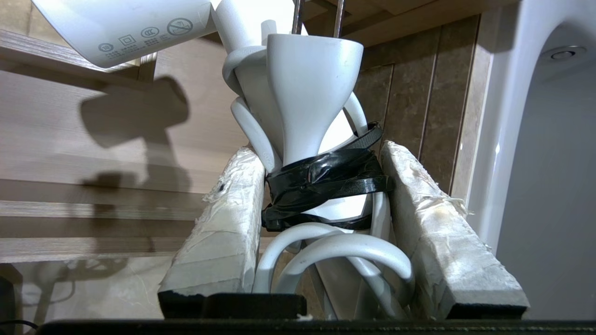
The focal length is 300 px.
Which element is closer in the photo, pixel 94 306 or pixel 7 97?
pixel 7 97

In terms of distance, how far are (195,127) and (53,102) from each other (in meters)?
0.18

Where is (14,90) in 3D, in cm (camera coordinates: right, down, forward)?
(-34.9, -9.3, 36.1)

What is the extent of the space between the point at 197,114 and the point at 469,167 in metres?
0.41

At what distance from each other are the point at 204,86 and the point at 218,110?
4.5 centimetres

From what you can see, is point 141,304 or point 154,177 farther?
point 141,304

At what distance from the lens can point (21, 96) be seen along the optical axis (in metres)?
0.36

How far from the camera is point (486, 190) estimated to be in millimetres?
398

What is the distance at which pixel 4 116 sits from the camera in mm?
358

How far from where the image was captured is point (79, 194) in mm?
389

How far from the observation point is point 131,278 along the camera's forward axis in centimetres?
65.8

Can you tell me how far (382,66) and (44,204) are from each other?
0.52 metres

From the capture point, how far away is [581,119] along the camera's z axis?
75.7 cm

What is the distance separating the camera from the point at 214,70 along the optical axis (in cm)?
49.5

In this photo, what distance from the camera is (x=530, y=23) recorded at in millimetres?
403

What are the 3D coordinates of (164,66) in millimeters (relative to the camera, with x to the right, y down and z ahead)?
(-205, -154, 451)

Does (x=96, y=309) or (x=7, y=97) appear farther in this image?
(x=96, y=309)

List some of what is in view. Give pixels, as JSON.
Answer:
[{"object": "hair dryer", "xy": [312, 107]}]
